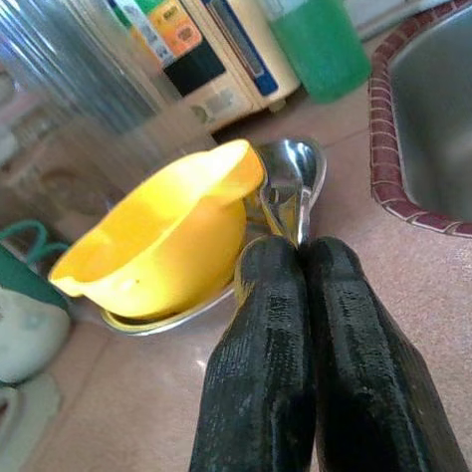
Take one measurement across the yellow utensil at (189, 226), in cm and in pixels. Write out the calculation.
Physical size ≈ 10.9 cm
Edges: (103, 306), (260, 163)
Size in pixels = √((260 − 103)² + (306 − 163)²) = 212 px
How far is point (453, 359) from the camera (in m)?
0.129
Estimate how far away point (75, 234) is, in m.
0.318
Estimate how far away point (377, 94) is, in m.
0.310
